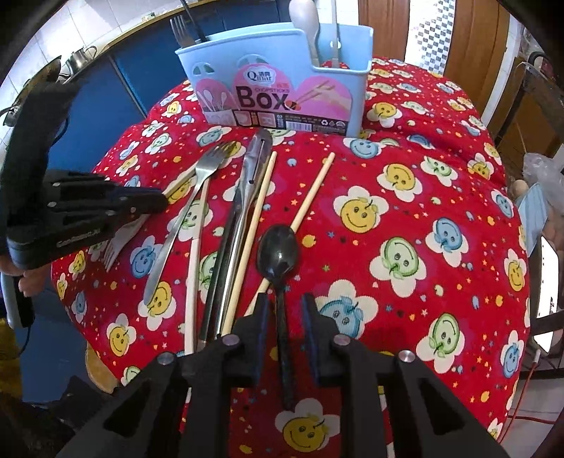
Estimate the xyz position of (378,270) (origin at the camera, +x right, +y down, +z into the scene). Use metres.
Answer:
(0.059, 0.016, 0.125)

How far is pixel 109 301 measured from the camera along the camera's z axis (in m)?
0.146

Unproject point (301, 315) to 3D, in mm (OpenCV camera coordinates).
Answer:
(11, 41, 122)

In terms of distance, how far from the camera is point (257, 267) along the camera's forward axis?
0.135m

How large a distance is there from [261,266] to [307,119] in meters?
0.147

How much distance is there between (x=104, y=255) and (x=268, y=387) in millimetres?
199

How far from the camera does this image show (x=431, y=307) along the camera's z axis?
109 millimetres

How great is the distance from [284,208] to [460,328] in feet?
0.501

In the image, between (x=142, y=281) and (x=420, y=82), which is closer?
(x=142, y=281)

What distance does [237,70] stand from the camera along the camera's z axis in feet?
0.479

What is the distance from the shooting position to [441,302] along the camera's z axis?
10.9 cm

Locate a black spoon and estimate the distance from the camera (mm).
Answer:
(278,250), 130 mm

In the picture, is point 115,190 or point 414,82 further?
point 414,82

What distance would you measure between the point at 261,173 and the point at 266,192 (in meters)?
0.019

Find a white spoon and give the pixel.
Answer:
[305, 17]

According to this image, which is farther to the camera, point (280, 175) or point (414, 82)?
point (414, 82)

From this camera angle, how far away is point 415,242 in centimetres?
12.8

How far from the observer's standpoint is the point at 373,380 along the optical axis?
5.6 cm

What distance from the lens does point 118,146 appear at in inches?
10.02
